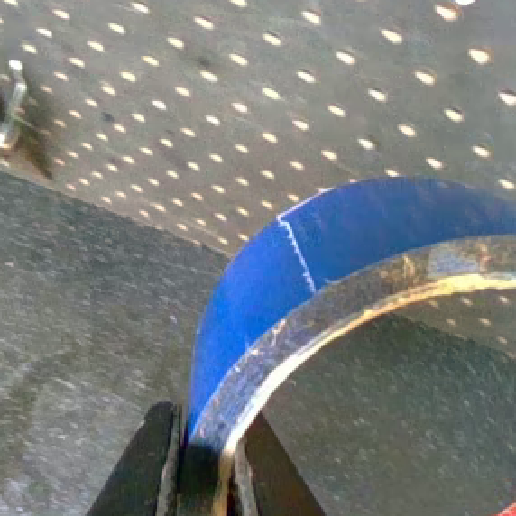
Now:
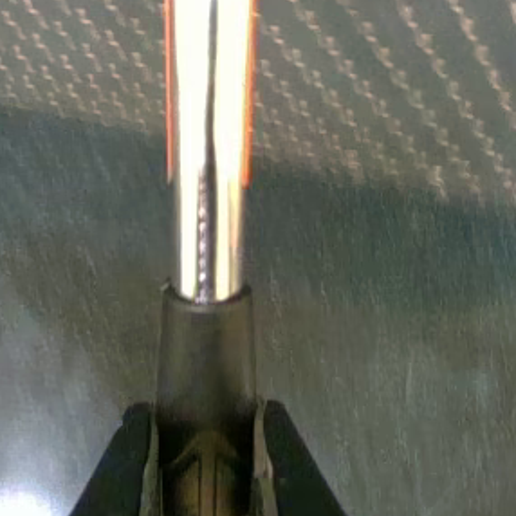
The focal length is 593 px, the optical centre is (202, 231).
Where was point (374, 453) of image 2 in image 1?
out of view
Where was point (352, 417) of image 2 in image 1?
out of view
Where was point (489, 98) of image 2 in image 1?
out of view
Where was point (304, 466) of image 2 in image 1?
on the gripper
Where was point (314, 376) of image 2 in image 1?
out of view
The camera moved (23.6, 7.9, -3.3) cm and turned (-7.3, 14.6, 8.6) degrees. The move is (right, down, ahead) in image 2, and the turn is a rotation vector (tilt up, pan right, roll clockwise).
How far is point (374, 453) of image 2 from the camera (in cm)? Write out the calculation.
Same point in image 1: out of view, so can't triangulate
Depth ≈ 31.1 cm
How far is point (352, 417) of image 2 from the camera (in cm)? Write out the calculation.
Same point in image 1: out of view, so can't triangulate
Depth ≈ 31.6 cm
